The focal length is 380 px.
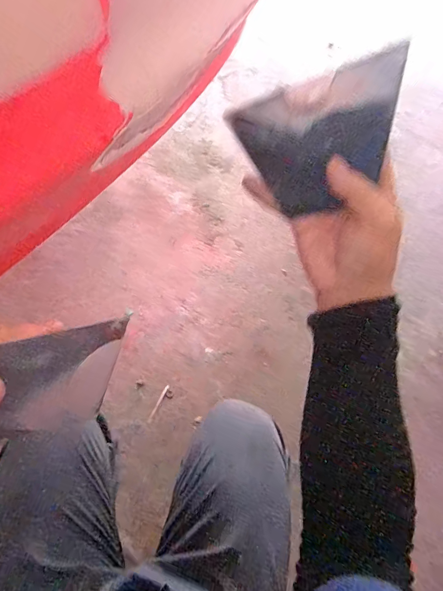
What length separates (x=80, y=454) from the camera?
0.516 meters

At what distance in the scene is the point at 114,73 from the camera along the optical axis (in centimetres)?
23.4

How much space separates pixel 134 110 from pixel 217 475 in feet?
1.407

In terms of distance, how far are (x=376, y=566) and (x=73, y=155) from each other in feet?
1.203

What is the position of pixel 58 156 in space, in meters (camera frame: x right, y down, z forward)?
(-0.101, -0.087, 0.238)

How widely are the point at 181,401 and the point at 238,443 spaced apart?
1.146 feet

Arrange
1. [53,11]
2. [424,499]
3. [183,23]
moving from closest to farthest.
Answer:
[53,11] → [183,23] → [424,499]

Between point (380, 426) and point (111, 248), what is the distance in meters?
0.828

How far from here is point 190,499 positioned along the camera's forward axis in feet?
1.600

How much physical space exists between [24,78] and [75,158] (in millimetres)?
58

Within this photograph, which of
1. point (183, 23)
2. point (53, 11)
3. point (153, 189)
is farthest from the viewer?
point (153, 189)

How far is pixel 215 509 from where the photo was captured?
0.472 meters

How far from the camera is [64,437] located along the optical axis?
518 millimetres

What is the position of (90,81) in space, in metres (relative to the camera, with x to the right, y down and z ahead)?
(-0.077, -0.126, 0.224)

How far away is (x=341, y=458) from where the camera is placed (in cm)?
32.5

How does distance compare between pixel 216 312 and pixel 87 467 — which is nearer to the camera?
pixel 87 467

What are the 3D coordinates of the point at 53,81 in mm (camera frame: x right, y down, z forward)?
(-91, -116, 208)

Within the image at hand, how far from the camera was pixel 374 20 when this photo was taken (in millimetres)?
1131

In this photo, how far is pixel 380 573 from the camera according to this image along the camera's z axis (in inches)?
11.24

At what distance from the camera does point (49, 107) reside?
0.215 meters

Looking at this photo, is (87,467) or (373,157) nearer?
(373,157)

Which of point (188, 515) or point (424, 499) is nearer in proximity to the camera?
point (188, 515)

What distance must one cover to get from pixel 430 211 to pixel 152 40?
982mm
